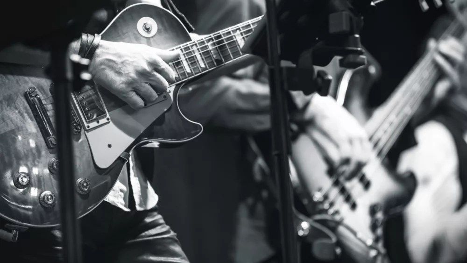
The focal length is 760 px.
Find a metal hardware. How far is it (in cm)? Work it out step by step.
Position in the image: (41, 117)
Endpoints: (29, 88), (54, 147)
Apparent size = sqrt((54 - 29)^2 + (147 - 88)^2) = 64 px
Physical size: about 10.0 cm
Distance = focal length * physical size / apparent size = 760 * 10.0 / 64 = 118.8 cm
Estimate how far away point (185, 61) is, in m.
1.285
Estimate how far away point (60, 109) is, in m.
0.923
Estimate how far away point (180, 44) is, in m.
1.289
